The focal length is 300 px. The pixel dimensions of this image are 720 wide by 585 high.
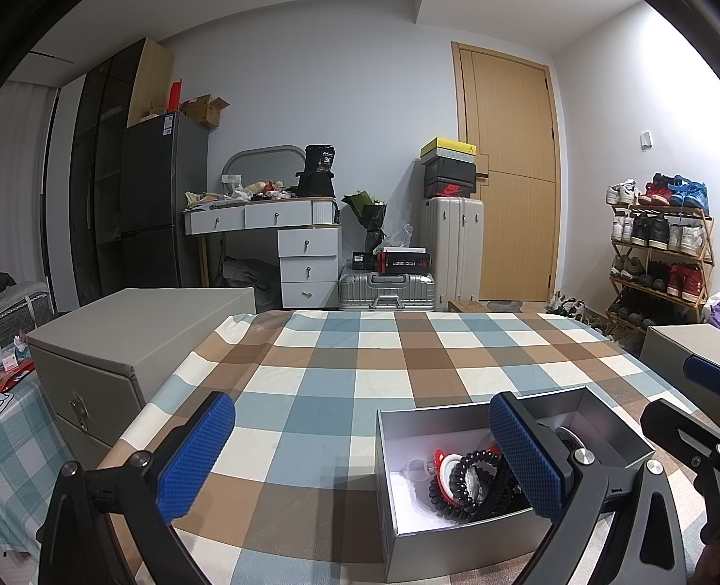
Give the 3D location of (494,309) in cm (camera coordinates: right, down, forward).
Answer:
(97.4, 11.2, 201.0)

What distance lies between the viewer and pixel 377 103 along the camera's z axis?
1828 millimetres

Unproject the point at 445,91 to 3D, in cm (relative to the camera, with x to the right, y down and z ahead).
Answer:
(62.7, -150.8, 179.3)

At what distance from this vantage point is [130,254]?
160.1 centimetres

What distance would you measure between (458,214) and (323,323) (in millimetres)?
1274

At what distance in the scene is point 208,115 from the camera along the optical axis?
169.7 cm

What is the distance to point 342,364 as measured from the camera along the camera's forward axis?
14.86 inches

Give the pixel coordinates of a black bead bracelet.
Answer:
(463, 484)

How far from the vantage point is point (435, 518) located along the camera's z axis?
0.15 m

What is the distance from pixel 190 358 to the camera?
352mm

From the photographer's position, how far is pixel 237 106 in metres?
1.81

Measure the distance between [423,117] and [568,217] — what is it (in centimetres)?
141.3

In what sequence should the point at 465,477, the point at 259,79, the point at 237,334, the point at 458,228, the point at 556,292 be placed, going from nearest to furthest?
the point at 465,477 < the point at 237,334 < the point at 458,228 < the point at 259,79 < the point at 556,292

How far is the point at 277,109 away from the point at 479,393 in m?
2.24

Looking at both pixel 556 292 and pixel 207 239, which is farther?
pixel 556 292

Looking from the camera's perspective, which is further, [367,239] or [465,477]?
[367,239]

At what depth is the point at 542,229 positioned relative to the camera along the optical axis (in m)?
2.04

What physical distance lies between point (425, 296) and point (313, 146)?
3.423 feet
